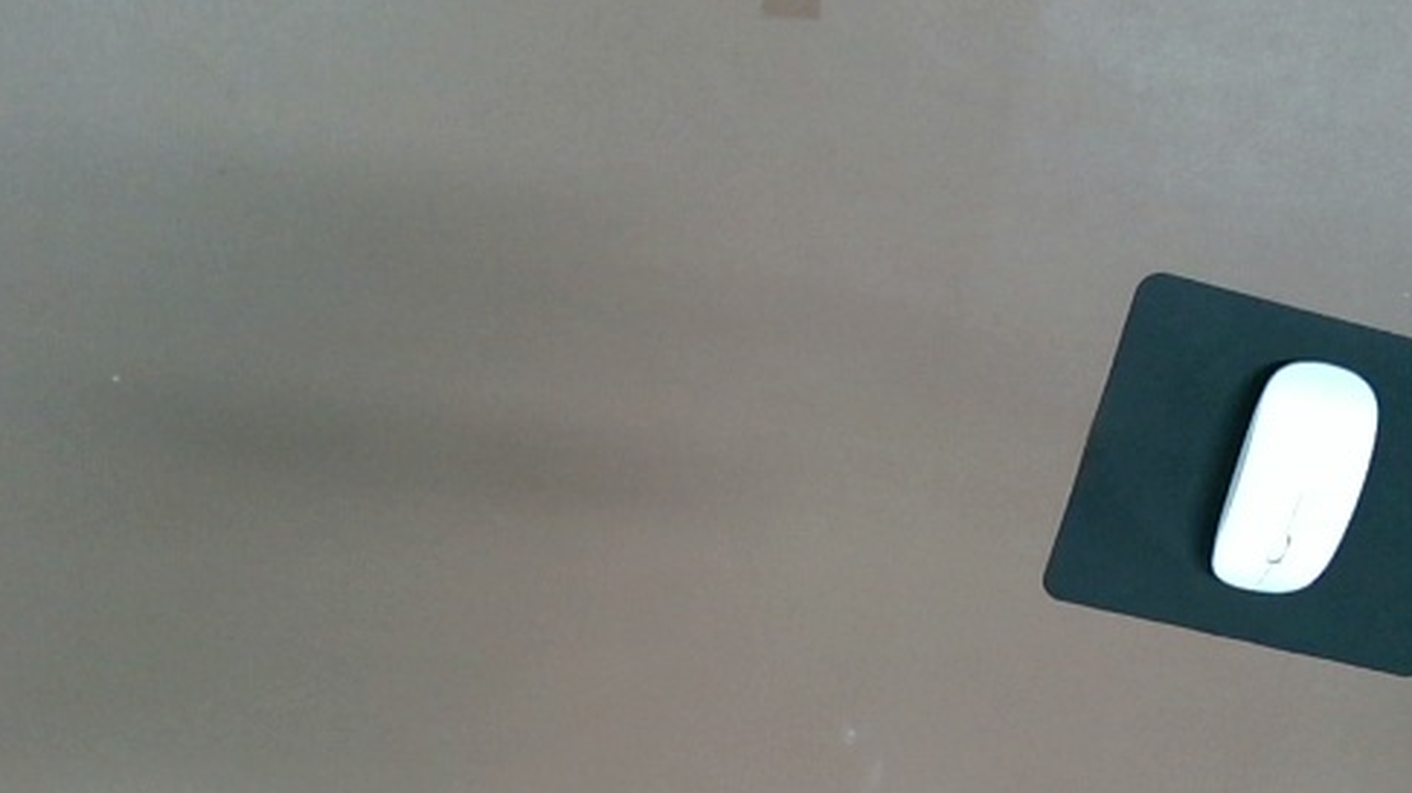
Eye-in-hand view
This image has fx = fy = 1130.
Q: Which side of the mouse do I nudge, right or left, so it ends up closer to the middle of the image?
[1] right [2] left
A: [1]
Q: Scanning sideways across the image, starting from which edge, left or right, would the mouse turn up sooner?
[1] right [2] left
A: [1]
